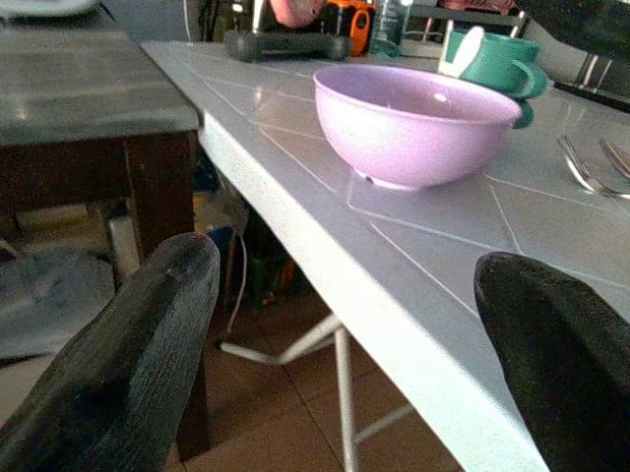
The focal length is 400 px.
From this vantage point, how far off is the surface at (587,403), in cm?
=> I'd estimate 6.3 cm.
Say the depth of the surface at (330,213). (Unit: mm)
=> The depth is 258 mm.
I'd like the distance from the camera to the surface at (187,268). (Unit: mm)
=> Somewhere near 80 mm.
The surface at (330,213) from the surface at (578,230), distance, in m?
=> That's roughly 0.179 m.
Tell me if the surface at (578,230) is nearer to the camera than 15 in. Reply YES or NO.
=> YES
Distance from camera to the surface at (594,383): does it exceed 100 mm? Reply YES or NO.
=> NO
